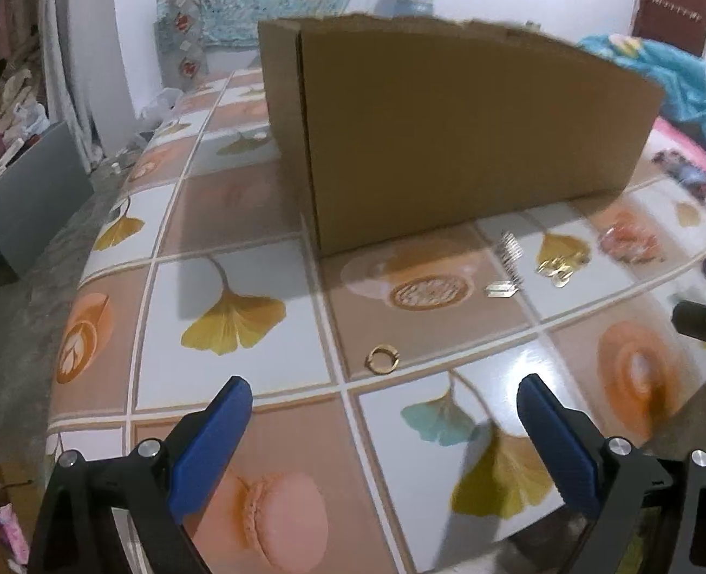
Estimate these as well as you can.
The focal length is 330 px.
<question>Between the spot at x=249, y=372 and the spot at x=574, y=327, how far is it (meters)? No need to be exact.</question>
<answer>0.16 meters.</answer>
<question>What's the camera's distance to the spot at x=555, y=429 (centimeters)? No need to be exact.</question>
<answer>8 centimeters.</answer>
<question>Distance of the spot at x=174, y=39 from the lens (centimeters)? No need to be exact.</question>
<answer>132 centimeters.</answer>
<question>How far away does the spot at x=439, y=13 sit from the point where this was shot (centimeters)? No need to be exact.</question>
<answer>153 centimeters.</answer>
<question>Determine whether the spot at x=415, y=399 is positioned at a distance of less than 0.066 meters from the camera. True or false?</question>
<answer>False.</answer>
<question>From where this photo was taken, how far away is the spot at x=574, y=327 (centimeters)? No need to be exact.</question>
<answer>14 centimeters.</answer>
